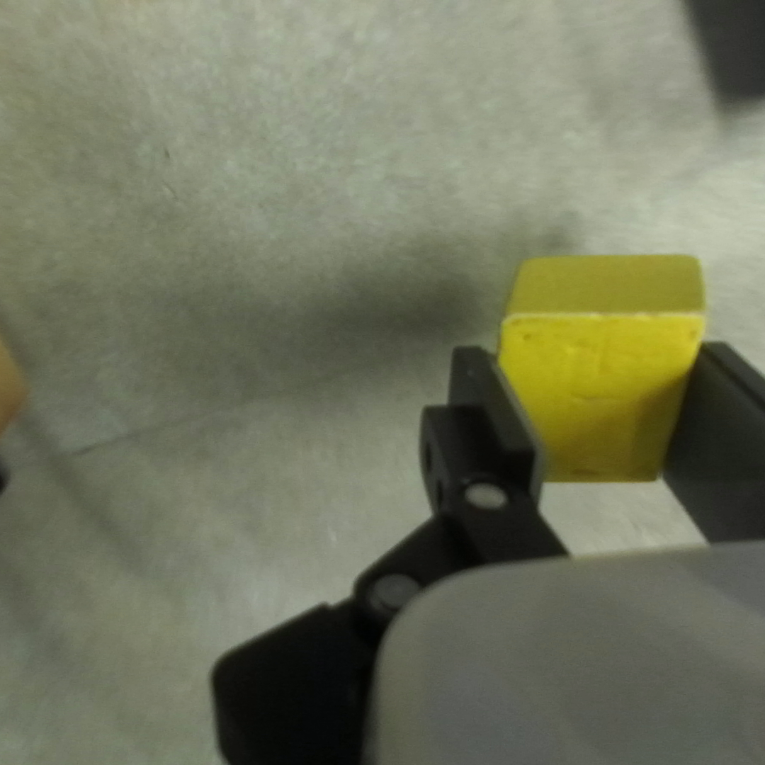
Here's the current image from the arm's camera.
**Across, is the yellow block bigger than 2 in?**
nope

